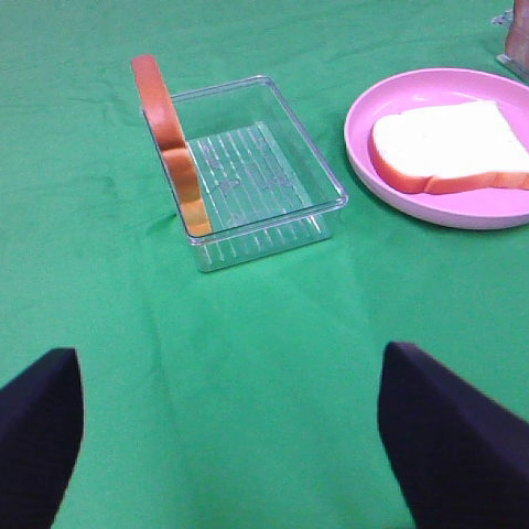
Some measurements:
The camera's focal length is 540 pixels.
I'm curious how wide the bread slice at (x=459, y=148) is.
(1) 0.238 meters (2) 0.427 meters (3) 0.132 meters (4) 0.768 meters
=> 3
